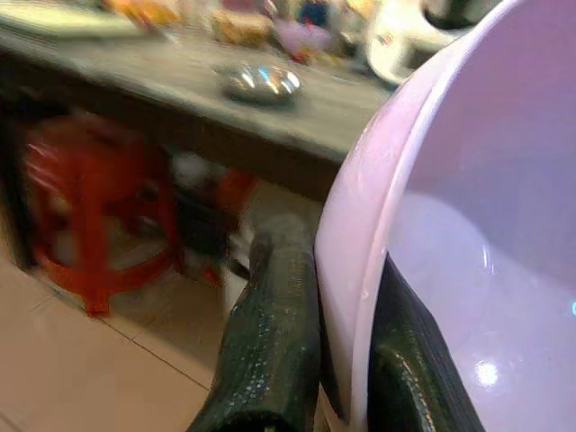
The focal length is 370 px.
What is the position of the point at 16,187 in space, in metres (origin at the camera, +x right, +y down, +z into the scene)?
(-0.740, -0.064, 0.996)

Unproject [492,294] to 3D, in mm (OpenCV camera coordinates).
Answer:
(78, 32, 139)

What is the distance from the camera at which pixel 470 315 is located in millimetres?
136

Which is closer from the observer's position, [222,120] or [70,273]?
[222,120]

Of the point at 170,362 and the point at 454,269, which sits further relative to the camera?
the point at 170,362

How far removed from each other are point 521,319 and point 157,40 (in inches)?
38.59

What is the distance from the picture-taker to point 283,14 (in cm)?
97.9

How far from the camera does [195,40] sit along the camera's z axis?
0.959 m

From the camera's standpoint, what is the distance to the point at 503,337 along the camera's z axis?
0.137 m

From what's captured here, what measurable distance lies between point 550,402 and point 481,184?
81 mm

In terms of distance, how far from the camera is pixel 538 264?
0.457ft

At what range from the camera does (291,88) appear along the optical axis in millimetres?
556

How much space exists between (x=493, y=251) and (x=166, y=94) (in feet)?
1.640

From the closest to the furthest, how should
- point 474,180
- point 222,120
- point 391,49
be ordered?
point 474,180, point 222,120, point 391,49

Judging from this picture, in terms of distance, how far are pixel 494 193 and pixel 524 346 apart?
0.059 metres

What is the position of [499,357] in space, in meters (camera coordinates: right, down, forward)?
(0.078, 0.054, 0.134)

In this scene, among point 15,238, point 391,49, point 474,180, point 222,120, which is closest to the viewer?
point 474,180

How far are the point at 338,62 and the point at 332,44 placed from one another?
0.052m

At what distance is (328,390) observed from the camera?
0.065m

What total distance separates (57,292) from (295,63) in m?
0.972

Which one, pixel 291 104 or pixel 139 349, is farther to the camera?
pixel 139 349

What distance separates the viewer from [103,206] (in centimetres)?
88.7

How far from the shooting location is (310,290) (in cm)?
6.4
